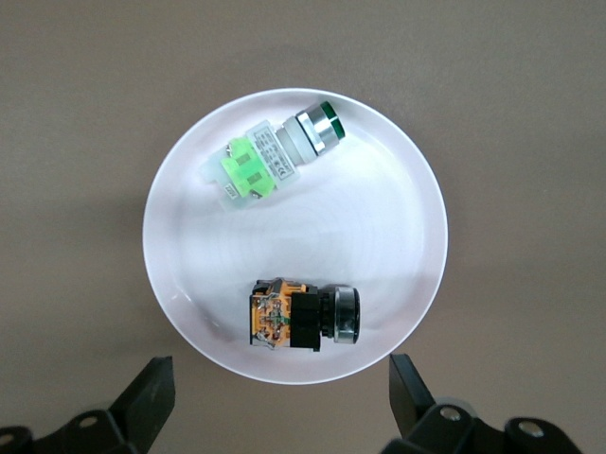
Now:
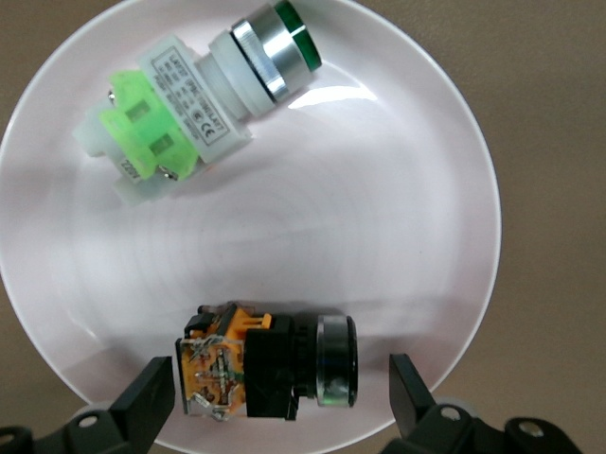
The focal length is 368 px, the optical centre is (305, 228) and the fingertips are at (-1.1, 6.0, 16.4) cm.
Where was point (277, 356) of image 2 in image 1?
[311, 308]
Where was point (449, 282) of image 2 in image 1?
[418, 269]
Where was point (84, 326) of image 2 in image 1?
[182, 290]
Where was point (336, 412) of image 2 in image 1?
[345, 347]
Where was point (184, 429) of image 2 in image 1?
[244, 357]
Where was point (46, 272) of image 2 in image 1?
[165, 253]
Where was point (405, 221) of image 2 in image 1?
[391, 229]
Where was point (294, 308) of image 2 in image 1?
[319, 283]
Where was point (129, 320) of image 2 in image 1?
[209, 288]
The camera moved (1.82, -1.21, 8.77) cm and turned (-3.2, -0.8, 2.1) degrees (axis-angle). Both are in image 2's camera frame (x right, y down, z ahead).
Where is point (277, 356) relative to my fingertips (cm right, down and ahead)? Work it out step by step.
In image 1: (311, 308)
Lens distortion: small
Without the rotation = (311, 308) rotated by (3.2, 0.8, -2.1) degrees = (319, 286)
Parallax in y = 286 - 356 = -70 px
Pixels from centre = 286 - 228 = 58 px
Depth = (focal length × move down - pixels from centre × move ahead) / parallax = (368 × (-1.21) - 58 × 8.77) / (-70) = (-445.28 - 508.66) / (-70) = -953.94 / (-70) = 13.6 cm
Right of the camera = (x - centre x) × depth / focal length = (277 - 305) × 13.6 / 368 = -1.0 cm
Down from the camera = (y - centre y) × depth / focal length = (356 - 228) × 13.6 / 368 = 4.7 cm
Offset = (right, down, depth) - fingertips = (-1.0, 4.7, 13.6) - (-1.1, 6.0, 16.4) = (0.1, -1.3, -2.8) cm
If I closed now, would that point be between the fingertips? maybe
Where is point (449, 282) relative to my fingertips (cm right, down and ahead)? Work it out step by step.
In image 1: (418, 269)
Lens distortion: small
Without the rotation = (418, 269) rotated by (3.2, 0.8, -2.1) degrees = (424, 244)
Parallax in y = 244 - 282 = -38 px
Pixels from centre = 244 - 228 = 16 px
Depth = (focal length × move down - pixels from centre × move ahead) / parallax = (368 × (-1.21) - 16 × 8.77) / (-38) = (-445.28 - 140.32) / (-38) = -585.6 / (-38) = 15.4 cm
Right of the camera = (x - centre x) × depth / focal length = (449 - 305) × 15.4 / 368 = 6.0 cm
Down from the camera = (y - centre y) × depth / focal length = (282 - 228) × 15.4 / 368 = 2.3 cm
Offset = (right, down, depth) - fingertips = (6.0, 2.3, 15.4) - (-1.1, 6.0, 16.4) = (7.1, -3.7, -1.0) cm
If I closed now, would that point be between the fingertips? no
